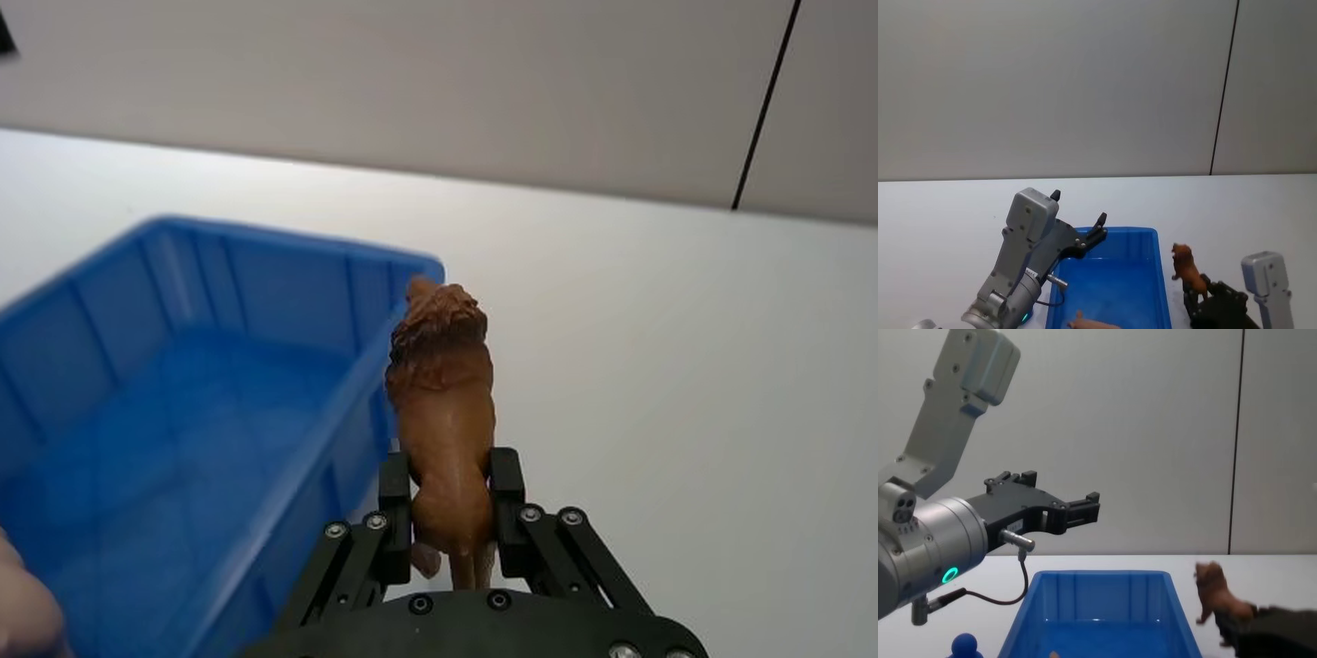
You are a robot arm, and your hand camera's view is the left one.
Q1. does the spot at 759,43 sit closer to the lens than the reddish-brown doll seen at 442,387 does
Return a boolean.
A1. False

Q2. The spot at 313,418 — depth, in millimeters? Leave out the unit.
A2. 300

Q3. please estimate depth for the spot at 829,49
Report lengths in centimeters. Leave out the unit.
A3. 41.1

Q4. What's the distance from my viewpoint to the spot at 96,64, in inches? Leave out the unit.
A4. 22.5

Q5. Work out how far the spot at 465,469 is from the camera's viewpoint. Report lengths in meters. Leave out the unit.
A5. 0.162

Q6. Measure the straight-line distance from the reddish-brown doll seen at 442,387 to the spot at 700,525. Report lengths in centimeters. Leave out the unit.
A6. 15.3

